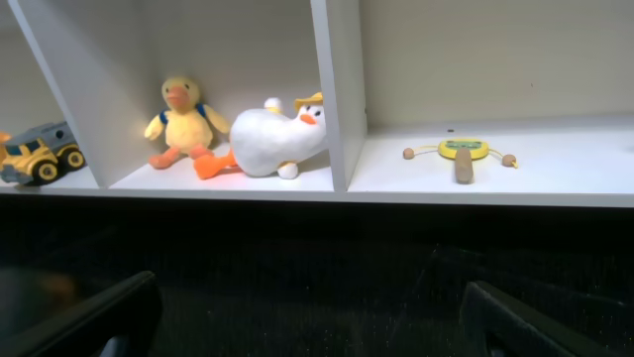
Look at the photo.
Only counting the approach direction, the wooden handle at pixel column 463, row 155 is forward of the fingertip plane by 0.237 m.
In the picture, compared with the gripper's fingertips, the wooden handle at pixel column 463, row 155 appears higher.
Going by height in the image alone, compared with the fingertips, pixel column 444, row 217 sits higher.
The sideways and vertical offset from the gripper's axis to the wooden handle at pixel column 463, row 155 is 0.148 m right and 0.061 m down.
